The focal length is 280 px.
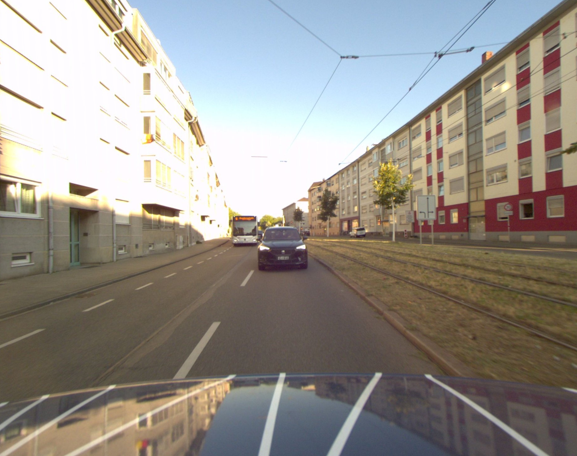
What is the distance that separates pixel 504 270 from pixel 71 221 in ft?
55.1

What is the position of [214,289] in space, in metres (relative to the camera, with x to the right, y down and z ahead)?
(-2.11, 1.73, 7.93)

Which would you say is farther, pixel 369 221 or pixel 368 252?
pixel 369 221

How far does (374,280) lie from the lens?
7.72 m

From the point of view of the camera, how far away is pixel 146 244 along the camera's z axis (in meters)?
17.8

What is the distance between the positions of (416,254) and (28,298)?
14.2 metres

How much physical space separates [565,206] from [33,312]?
27.8 metres

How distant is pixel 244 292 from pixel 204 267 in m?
5.89

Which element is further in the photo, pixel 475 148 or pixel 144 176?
pixel 475 148

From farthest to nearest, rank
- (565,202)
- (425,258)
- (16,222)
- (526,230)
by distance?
(526,230) → (565,202) → (425,258) → (16,222)

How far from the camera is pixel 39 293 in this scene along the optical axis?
7520mm

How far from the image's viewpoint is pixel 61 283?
8.88 m

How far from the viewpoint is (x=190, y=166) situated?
27043 millimetres

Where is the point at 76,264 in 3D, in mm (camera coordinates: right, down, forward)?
(-9894, 1702, 12978)

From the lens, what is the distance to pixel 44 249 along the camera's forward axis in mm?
9976

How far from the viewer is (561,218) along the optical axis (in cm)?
1970

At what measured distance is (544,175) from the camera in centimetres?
2080

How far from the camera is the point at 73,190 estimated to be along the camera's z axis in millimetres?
12524

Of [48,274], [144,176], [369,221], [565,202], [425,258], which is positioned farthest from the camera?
[369,221]

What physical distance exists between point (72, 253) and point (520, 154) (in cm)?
3052

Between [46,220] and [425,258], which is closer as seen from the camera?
[46,220]

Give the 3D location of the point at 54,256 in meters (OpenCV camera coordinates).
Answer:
(-8.77, 1.08, 10.41)

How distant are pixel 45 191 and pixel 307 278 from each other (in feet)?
32.4
